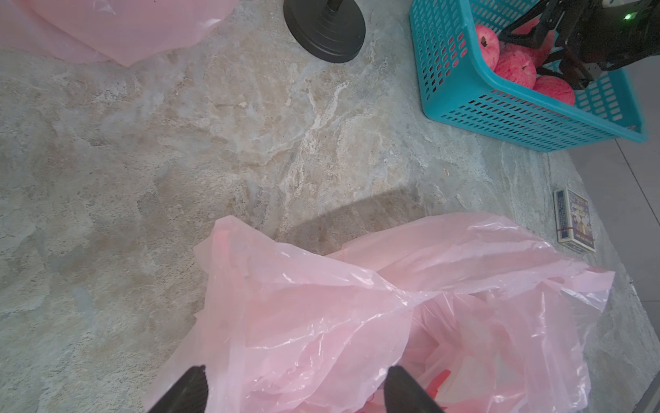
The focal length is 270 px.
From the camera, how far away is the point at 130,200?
0.21m

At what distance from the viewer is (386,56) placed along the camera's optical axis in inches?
15.81

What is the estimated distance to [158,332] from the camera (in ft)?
0.62

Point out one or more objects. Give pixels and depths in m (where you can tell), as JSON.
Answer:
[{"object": "glinting bag", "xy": [340, 323]}, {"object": "table", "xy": [90, 178], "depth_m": 0.197}]

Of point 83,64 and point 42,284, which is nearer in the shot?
point 42,284

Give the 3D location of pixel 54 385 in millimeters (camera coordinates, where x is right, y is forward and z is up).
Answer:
(-185, 156, -113)

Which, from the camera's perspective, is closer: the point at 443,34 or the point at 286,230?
the point at 286,230

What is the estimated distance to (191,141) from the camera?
0.794ft

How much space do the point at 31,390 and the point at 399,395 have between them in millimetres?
235

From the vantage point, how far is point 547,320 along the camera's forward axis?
0.787 ft

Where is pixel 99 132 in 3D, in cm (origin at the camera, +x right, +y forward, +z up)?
(-19.4, 20.8, 5.8)

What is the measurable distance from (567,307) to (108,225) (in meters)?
0.38

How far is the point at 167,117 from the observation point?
9.36 inches

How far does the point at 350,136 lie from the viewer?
0.33 meters

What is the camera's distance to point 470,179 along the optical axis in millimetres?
412

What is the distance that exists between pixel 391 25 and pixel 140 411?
1.696 feet

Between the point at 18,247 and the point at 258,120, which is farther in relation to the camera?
the point at 258,120

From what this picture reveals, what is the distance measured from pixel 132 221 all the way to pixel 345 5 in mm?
353
